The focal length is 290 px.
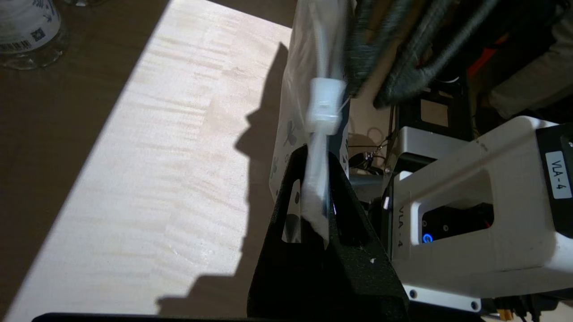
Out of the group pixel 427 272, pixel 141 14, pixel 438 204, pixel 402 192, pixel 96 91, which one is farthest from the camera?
pixel 402 192

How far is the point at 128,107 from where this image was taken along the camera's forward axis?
0.264m

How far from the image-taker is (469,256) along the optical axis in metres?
0.293

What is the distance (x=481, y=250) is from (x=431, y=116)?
0.326 meters

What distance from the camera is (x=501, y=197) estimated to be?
27.1 centimetres

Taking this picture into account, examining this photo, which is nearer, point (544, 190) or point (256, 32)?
point (544, 190)

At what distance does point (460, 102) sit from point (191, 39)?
0.514m

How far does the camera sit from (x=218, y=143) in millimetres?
273

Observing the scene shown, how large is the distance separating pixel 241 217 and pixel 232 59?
6.67 inches

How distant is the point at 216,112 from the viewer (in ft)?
0.929

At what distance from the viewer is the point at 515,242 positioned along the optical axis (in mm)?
246

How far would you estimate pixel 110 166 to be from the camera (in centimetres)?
24.2

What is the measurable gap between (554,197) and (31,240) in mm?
396

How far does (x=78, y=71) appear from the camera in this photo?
0.870 feet

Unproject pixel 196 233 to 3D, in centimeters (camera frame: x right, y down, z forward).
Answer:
(-7.5, 5.7, 23.9)

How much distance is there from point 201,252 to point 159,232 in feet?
0.122

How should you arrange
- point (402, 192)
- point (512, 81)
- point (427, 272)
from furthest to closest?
1. point (512, 81)
2. point (402, 192)
3. point (427, 272)

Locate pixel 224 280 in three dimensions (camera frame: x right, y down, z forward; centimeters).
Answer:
(-5.0, 9.4, 23.2)

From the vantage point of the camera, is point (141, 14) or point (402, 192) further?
point (402, 192)

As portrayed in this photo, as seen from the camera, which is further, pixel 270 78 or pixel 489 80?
pixel 489 80

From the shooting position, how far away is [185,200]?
0.247m

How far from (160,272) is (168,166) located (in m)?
0.087

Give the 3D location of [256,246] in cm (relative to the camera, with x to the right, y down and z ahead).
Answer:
(-2.6, 7.0, 24.8)
